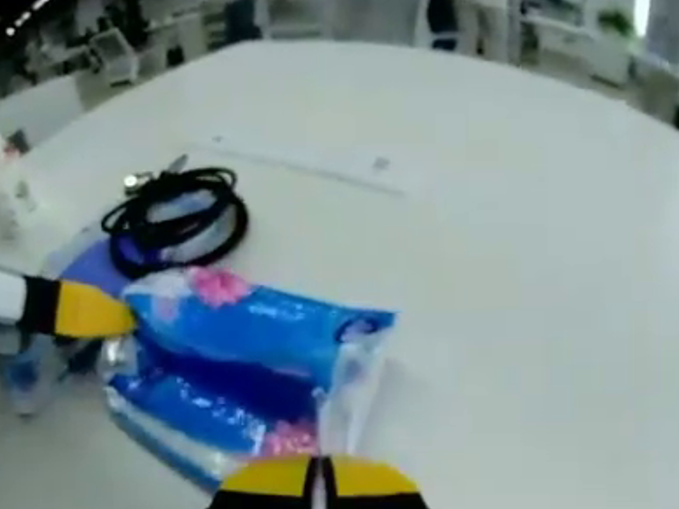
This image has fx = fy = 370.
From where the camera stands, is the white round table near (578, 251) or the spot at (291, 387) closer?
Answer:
spot at (291, 387)
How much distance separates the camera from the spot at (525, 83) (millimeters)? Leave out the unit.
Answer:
563
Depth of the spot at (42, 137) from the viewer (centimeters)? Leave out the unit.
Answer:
146.0
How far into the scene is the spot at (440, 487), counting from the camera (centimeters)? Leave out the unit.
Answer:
13.4
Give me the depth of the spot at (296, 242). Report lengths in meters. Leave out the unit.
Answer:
0.256
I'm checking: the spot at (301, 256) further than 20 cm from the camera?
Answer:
yes
